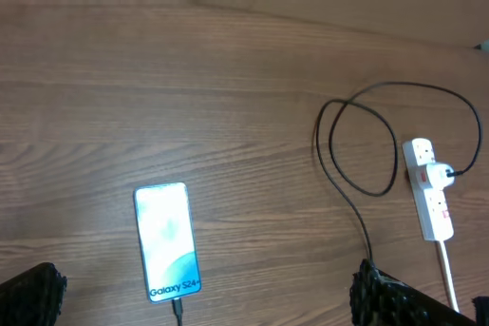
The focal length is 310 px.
The real width of the phone is roughly 0.08 m.
Lengthwise, the phone comes in at around 0.16 m.
